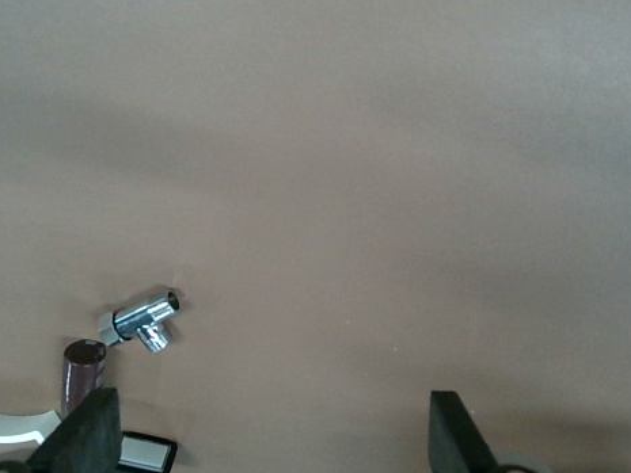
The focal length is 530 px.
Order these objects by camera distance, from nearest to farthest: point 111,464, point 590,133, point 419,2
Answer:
point 111,464 < point 419,2 < point 590,133

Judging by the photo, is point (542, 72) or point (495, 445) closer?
point (542, 72)

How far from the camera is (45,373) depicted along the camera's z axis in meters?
0.41

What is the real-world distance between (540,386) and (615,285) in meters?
0.10

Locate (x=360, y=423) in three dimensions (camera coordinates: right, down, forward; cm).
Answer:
(3.6, 14.9, 42.4)

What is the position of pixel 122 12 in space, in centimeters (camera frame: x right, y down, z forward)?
(-11.7, -13.6, 31.1)

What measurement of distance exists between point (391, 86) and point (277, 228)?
12.0 cm

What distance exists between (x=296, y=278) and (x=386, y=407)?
0.432ft

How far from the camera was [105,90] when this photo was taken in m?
0.33

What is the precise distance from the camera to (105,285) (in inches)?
15.07

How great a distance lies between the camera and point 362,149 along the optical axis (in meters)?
0.34

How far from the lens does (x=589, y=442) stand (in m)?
0.42

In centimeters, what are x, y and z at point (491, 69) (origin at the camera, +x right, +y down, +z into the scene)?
(10.7, -10.2, 31.8)

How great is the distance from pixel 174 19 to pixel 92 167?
0.370 feet

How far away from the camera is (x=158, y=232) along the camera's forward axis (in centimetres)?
36.6

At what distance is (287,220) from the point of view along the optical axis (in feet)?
1.18

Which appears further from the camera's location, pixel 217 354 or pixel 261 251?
pixel 217 354

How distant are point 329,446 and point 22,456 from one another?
0.26 m

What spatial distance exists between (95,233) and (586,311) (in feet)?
1.16

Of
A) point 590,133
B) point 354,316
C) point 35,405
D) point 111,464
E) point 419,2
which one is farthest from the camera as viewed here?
point 35,405

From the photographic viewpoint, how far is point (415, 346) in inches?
15.55

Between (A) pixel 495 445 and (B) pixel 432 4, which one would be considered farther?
(A) pixel 495 445

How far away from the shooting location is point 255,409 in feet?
1.39
